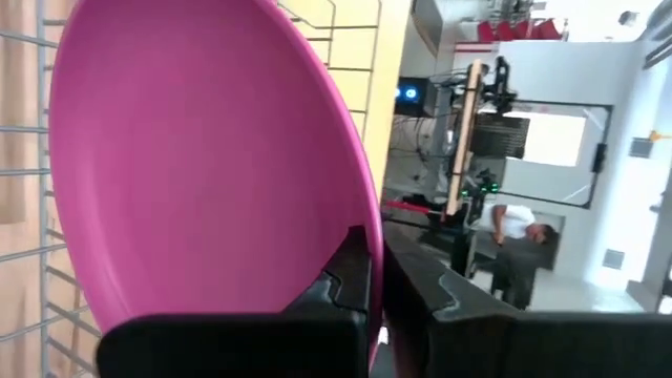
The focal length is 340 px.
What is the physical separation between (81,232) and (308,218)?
4.70 inches

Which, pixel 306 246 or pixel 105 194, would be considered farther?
pixel 105 194

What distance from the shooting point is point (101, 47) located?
5.58 inches

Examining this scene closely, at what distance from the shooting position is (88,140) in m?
0.159

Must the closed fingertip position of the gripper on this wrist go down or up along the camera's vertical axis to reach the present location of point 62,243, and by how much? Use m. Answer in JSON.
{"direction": "down", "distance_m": 0.034}

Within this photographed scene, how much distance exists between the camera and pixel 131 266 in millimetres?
169

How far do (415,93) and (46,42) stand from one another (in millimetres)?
2564

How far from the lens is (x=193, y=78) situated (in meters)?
0.139

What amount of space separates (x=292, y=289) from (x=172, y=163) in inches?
3.11

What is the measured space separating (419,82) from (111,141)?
2.703 m

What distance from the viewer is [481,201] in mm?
3162

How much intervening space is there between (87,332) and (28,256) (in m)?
0.109

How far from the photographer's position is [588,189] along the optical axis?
10.059 ft

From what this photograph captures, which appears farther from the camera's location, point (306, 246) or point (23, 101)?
point (23, 101)

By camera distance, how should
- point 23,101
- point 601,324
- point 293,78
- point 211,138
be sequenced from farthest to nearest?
point 23,101, point 211,138, point 293,78, point 601,324

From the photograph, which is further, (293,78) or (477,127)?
(477,127)

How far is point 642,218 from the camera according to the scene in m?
3.617

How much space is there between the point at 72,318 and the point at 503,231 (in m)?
3.171

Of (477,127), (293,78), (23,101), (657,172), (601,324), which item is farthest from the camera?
(657,172)

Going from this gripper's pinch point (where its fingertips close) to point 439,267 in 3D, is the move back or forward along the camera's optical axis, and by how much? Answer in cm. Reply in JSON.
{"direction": "back", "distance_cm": 3.1}

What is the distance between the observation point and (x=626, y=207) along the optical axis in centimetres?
367.2

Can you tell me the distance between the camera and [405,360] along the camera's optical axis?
0.071 meters

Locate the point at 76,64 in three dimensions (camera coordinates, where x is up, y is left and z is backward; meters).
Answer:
(0.053, 0.111, -0.145)

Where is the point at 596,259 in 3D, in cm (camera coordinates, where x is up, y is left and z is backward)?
(-80.9, -292.1, -375.2)

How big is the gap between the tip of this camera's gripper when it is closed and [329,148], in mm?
35

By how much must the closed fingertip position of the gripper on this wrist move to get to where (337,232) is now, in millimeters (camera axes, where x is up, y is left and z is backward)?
(2, 9, -16)

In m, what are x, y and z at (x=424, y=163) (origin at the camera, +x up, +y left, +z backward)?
(0.246, -0.928, -3.501)
